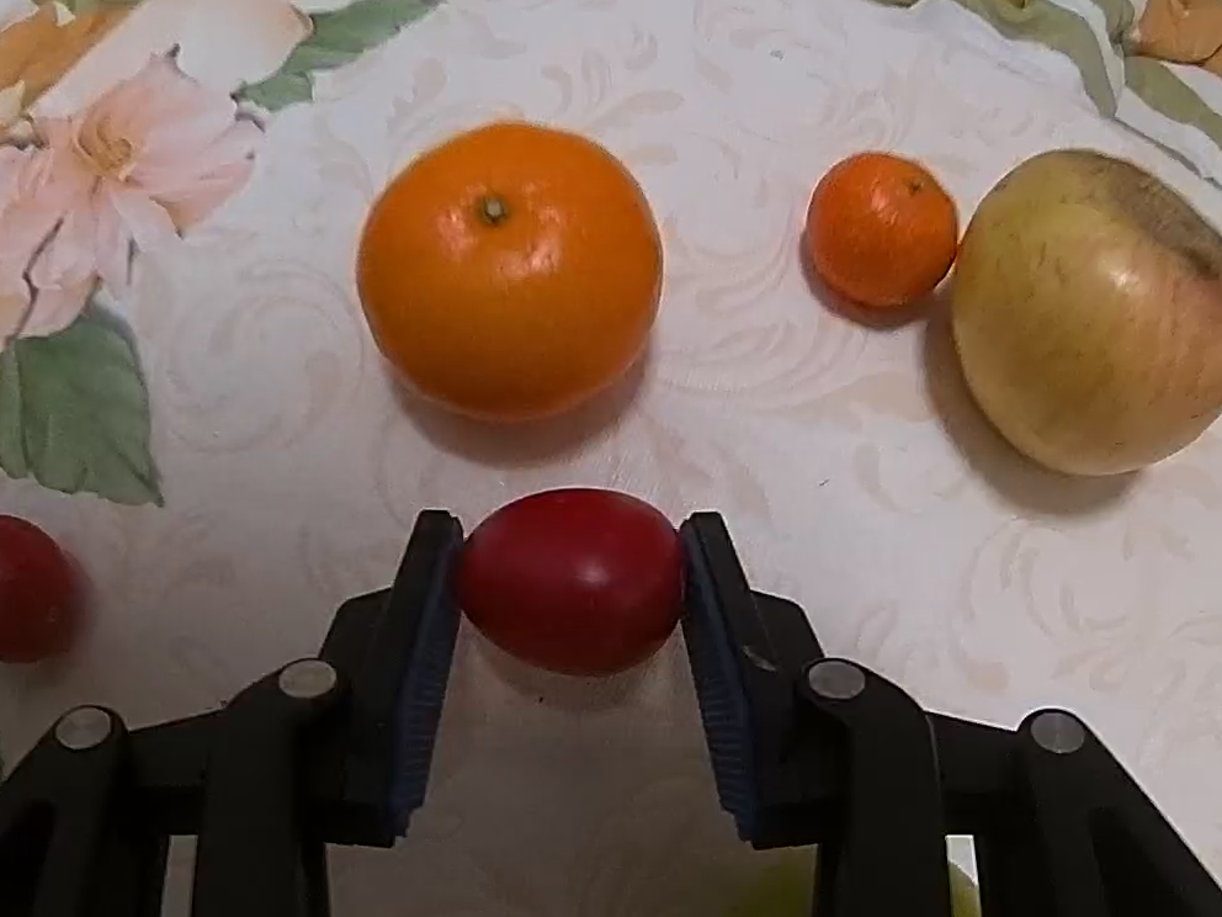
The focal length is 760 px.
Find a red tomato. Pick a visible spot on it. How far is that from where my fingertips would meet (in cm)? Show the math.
Where the fingertips would meet: pixel (571, 556), depth: about 12.9 cm
Red tomato: pixel (573, 581), depth: about 10.3 cm
Forward = object depth - fingertip depth = 10.3 - 12.9 = -2.6 cm
Right of the fingertips: about 0.0 cm
Down from the fingertips: about -0.4 cm
Straight-line distance = sqrt(forward^2 + right^2 + down^2) = sqrt((-2.6)^2 + 0.0^2 + (-0.4)^2) = 2.6 cm
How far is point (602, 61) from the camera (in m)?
0.208
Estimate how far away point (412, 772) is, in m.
0.071
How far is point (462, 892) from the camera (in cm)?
11.2
